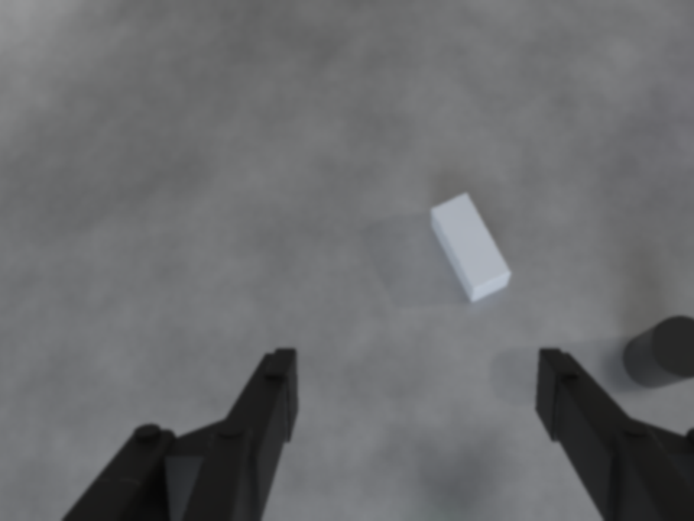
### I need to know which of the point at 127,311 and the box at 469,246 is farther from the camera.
the point at 127,311

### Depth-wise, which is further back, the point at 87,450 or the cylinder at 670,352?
the point at 87,450

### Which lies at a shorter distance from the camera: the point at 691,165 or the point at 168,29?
the point at 691,165

